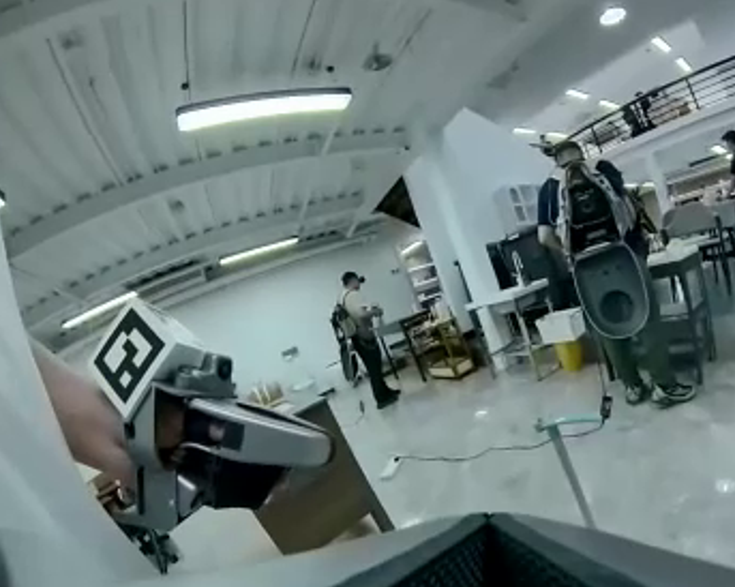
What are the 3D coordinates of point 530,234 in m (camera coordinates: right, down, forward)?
(1.586, -0.654, 3.014)

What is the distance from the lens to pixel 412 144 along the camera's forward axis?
3642mm

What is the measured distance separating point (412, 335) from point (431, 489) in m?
2.616

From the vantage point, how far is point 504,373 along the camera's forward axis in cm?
290.5

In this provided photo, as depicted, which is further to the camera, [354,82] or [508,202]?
[508,202]

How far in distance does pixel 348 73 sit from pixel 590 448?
3135 millimetres

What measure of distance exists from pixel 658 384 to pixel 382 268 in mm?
4663

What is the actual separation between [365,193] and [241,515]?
4.307 meters

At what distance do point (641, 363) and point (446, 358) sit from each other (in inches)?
106.17

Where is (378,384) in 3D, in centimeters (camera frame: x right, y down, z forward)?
(9.2, 104.5, 375.4)

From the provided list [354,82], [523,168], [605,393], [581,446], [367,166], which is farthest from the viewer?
[523,168]

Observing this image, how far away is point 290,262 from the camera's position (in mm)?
5567

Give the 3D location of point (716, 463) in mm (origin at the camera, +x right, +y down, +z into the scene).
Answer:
(1256, 613, 620)

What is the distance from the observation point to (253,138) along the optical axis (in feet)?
10.193

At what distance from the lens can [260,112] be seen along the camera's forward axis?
2.269 metres

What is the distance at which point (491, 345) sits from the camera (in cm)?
309.0

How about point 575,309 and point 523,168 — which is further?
point 523,168

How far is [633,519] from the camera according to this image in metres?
0.670

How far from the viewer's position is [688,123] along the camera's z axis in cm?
398.4

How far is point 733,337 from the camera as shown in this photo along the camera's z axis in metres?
1.119

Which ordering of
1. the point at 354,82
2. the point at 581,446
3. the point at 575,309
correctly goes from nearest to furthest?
1. the point at 581,446
2. the point at 575,309
3. the point at 354,82

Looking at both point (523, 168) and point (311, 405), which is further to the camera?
point (523, 168)

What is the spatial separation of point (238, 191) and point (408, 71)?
2280mm
